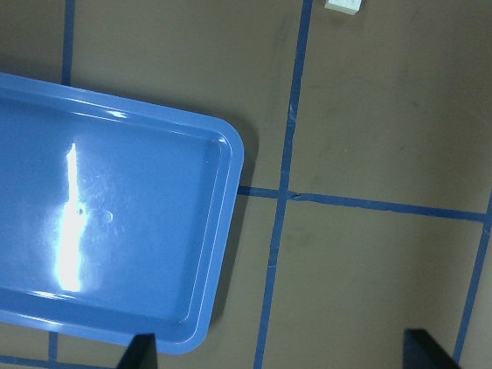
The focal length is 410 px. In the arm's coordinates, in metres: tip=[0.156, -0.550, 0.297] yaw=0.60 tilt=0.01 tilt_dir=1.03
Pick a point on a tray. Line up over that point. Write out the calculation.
Tray: at (100, 196)
Where the gripper would land: (256, 217)
Error right in the image ≈ -0.173 m
Error up in the image ≈ 0.029 m
Image right, in the arm's axes = (cos(yaw), sin(yaw)) = (cos(0.60), sin(0.60)) = (0.825, 0.565)
Image up, in the arm's axes = (-sin(yaw), cos(yaw)) = (-0.565, 0.825)
Move = error right × image right + error up × image up = -0.173 × (0.825, 0.565) + 0.029 × (-0.565, 0.825) = (-0.159, -0.074) m
New position = tip + move = (0.156, -0.550) + (-0.159, -0.074) = (-0.003, -0.624) m
Distance to move = √((-0.159)² + (-0.074)²) = 0.175 m
Lined up before the move (within 0.02 m)? 0.175 ≥ 0.02, so no
